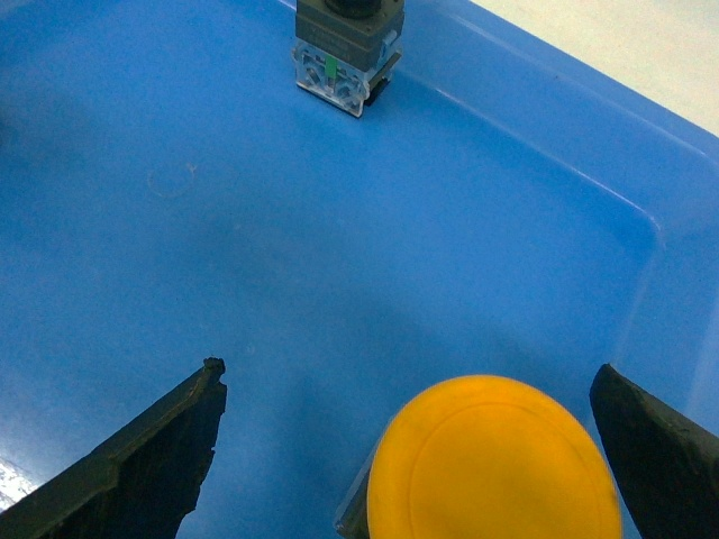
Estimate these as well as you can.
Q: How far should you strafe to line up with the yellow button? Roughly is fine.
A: 1 centimeter to the right
